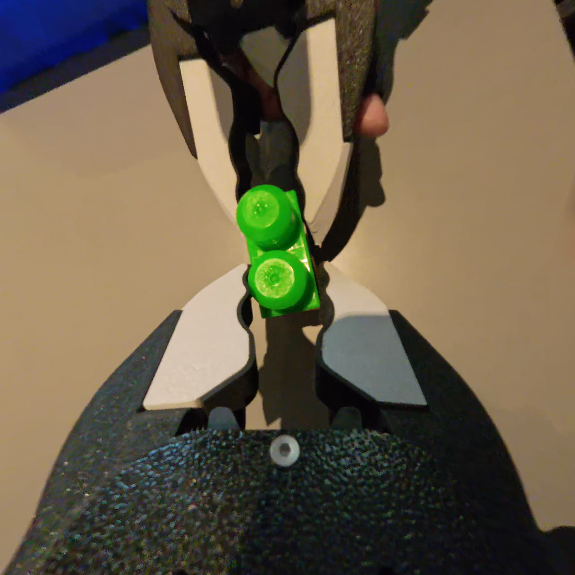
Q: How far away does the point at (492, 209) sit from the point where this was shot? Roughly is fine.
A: 16 cm.
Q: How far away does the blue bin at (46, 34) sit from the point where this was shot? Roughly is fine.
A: 22 cm.
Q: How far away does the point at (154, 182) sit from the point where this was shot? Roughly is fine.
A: 21 cm.
